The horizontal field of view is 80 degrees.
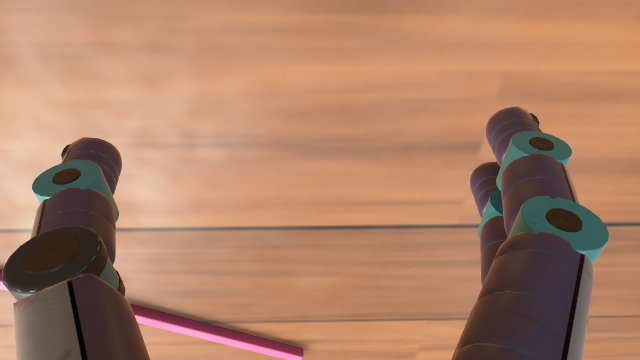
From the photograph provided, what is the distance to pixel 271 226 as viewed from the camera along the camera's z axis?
0.991ft

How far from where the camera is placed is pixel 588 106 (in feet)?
0.799

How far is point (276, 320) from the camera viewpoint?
38.1 centimetres

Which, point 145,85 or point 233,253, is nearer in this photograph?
point 145,85

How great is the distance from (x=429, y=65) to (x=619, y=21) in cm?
10.5

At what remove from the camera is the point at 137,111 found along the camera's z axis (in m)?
0.239

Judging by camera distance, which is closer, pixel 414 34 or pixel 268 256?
pixel 414 34

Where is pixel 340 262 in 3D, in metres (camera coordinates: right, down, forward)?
(0.018, 0.072, 0.330)

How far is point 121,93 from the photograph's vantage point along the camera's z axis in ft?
0.760

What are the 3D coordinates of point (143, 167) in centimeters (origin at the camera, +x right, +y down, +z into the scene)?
(-12.3, -0.9, 26.5)

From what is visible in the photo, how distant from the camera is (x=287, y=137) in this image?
0.253 meters

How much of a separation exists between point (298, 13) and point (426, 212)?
175 millimetres

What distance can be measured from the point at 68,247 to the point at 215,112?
17.5 centimetres

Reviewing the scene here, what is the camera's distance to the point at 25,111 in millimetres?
238

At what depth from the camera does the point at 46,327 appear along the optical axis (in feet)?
0.203

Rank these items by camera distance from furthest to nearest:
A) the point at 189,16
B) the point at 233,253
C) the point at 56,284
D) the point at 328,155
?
the point at 233,253, the point at 328,155, the point at 189,16, the point at 56,284

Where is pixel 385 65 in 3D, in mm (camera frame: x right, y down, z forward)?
(39, -68, 224)

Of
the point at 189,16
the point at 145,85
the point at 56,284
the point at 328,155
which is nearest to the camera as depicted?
the point at 56,284

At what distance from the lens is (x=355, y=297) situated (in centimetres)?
36.1

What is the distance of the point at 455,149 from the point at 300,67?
12.0 centimetres

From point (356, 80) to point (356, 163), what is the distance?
61 mm

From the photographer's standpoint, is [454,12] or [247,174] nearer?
[454,12]

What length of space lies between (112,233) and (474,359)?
81 millimetres
